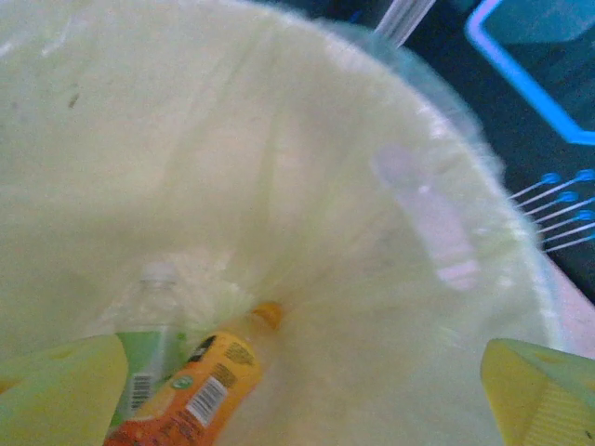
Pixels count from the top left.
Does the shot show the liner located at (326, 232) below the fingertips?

no

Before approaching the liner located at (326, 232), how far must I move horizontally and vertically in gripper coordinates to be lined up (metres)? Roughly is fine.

0.02 metres to the right / 0.06 metres down

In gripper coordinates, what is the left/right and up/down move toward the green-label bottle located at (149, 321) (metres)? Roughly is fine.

0.15 metres to the left / 0.18 metres down

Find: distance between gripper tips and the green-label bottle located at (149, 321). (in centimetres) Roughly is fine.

31 centimetres

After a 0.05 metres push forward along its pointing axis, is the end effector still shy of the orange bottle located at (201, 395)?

yes

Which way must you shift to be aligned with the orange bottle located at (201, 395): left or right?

left

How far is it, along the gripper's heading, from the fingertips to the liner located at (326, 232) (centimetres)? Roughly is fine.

17 centimetres

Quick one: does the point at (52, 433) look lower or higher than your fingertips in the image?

lower

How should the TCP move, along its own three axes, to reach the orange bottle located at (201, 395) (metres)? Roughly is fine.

0.07 metres to the left / 0.16 metres down / 0.11 metres forward

